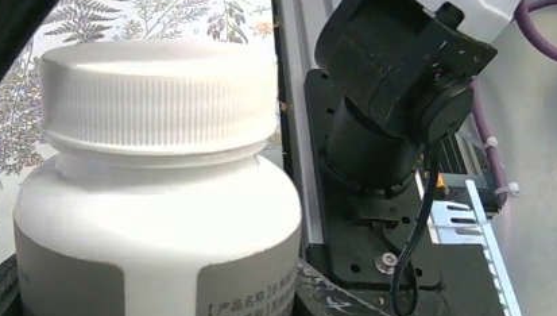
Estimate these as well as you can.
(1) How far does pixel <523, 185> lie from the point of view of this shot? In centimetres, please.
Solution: about 47.0 cm
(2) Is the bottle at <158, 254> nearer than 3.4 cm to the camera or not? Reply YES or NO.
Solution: NO
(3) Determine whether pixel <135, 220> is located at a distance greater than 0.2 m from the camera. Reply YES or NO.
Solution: NO
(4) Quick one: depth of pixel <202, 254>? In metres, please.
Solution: about 0.080 m
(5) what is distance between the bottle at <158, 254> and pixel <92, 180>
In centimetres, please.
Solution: about 1.5 cm
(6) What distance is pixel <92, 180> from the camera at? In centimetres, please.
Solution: about 8.1 cm
